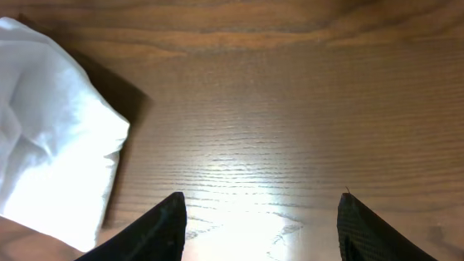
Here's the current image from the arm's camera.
The white cloth @ <64, 131>: still ahead of the fingertips after they advance 28 cm in the direction they face?
no
Sideways, where's the white cloth @ <64, 131> compared to the fingertips? Answer in a sentence.
It comes to 20.2 cm to the left.
